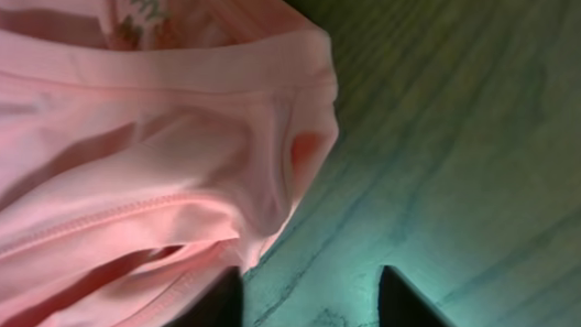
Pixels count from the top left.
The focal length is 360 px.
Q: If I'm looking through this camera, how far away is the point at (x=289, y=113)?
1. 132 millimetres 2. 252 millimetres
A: 1.
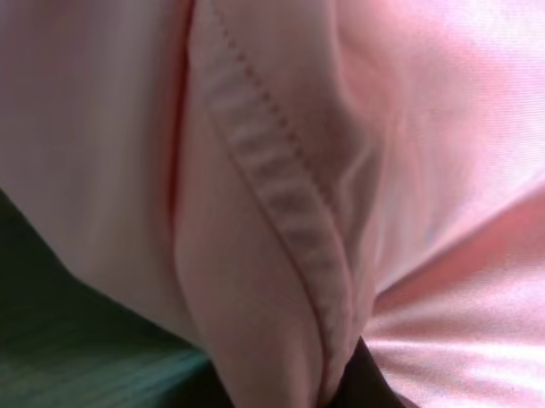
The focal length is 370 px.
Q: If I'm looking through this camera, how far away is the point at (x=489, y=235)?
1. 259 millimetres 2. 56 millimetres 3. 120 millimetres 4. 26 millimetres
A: 3.
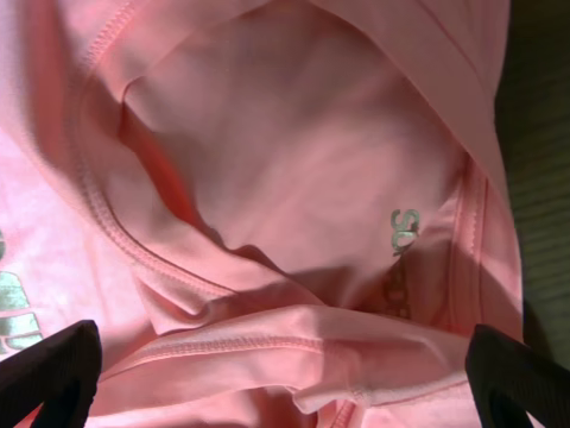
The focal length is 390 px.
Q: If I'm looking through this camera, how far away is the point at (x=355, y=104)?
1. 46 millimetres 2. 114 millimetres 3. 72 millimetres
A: 2.
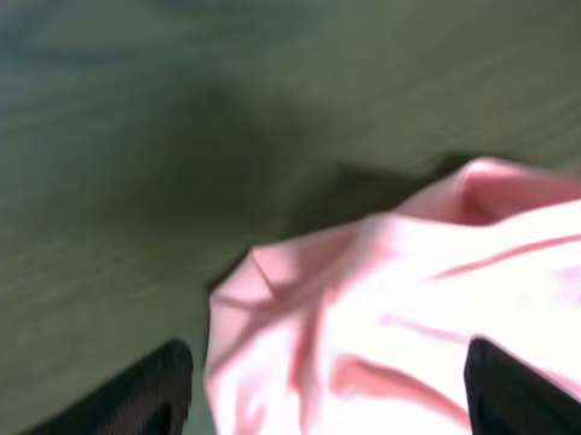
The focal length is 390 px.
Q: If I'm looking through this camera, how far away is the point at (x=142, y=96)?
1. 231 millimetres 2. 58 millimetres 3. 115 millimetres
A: 1.
